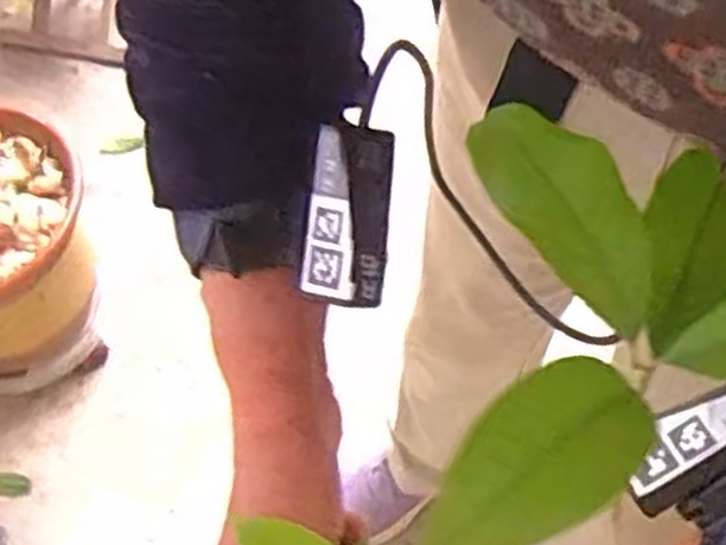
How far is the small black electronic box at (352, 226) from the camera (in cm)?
34.4
